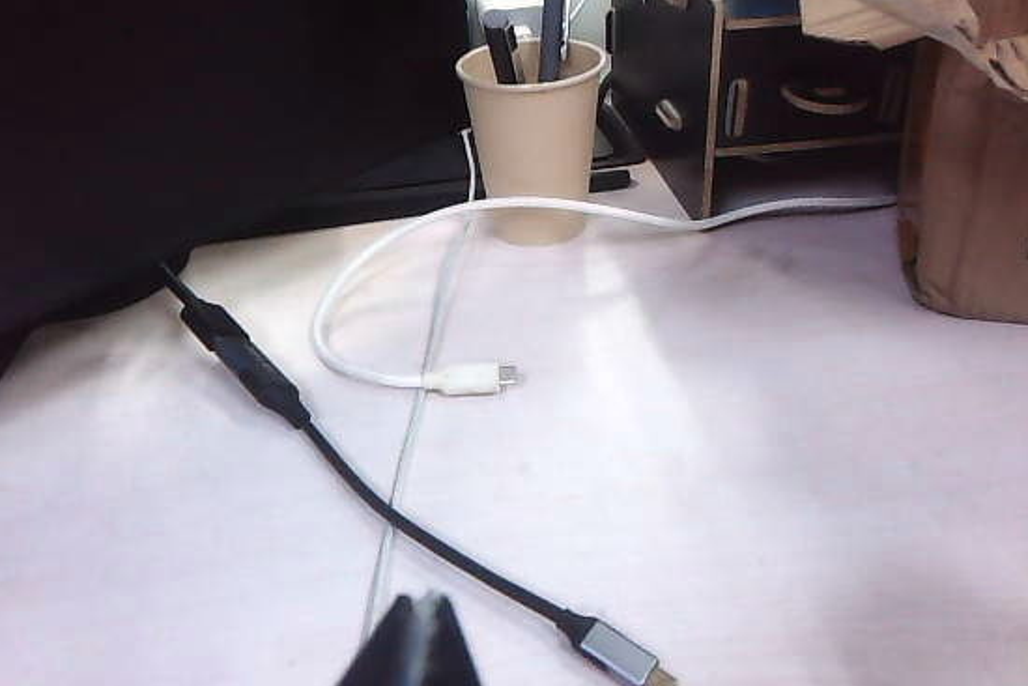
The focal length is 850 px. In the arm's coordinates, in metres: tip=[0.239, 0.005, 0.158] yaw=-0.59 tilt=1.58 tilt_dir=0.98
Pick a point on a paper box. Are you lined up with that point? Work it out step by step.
Paper box: pixel (999, 131)
Spot straight below the gripper: below the image
Offset right in the image ≈ 0.195 m
Offset up in the image ≈ 0.258 m
Image right, in the arm's axes = (cos(yaw), sin(yaw)) = (cos(-0.59), sin(-0.59)) = (0.831, -0.556)
Image up, in the arm's axes = (-sin(yaw), cos(yaw)) = (0.556, 0.831)
Move = offset right × image right + offset up × image up = 0.195 × (0.831, -0.556) + 0.258 × (0.556, 0.831) = (0.305, 0.106) m
Target = tip + move = (0.239, 0.005) + (0.305, 0.106) = (0.544, 0.111) m
Distance to move = √(0.305² + 0.106²) = 0.323 m
Lined up (within 0.02 m)? 0.323 ≥ 0.02, so no
